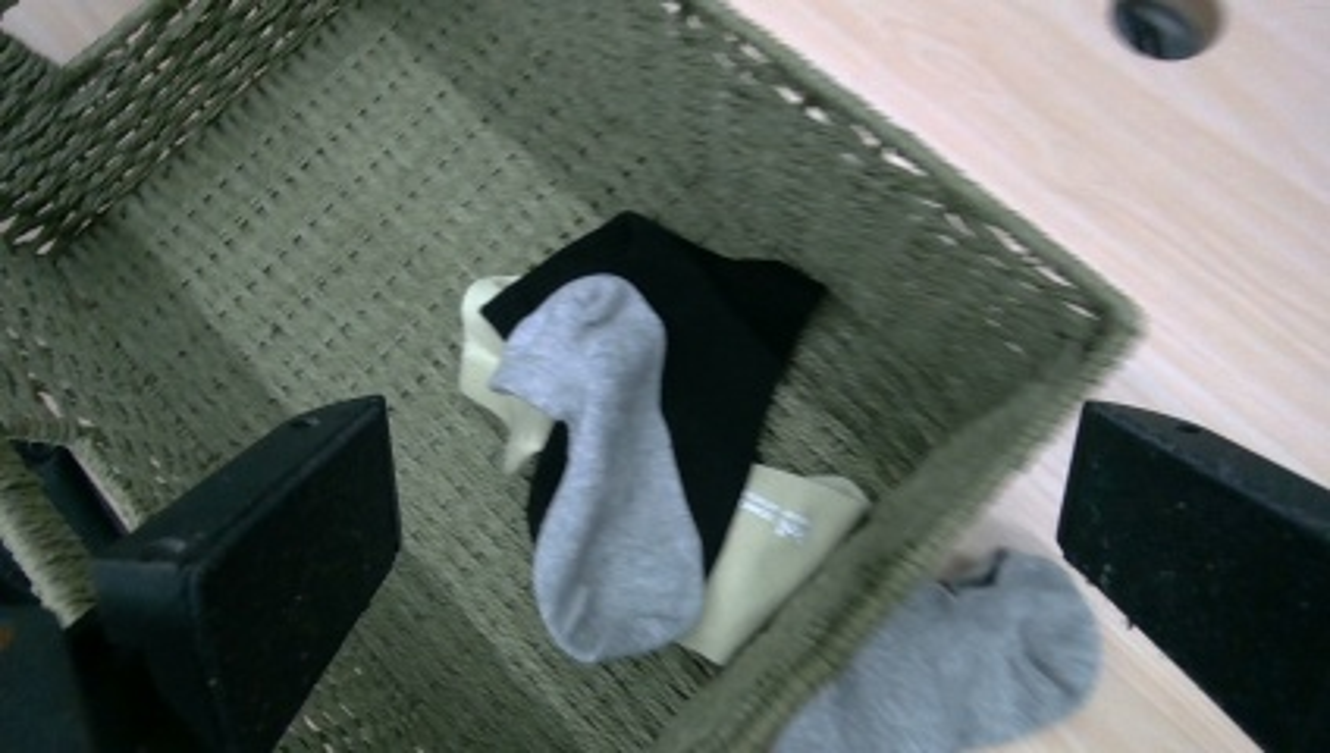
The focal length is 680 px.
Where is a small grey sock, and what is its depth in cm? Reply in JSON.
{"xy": [622, 588], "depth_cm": 24.1}
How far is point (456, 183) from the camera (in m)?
0.34
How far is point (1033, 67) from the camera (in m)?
0.32
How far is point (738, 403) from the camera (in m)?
0.28
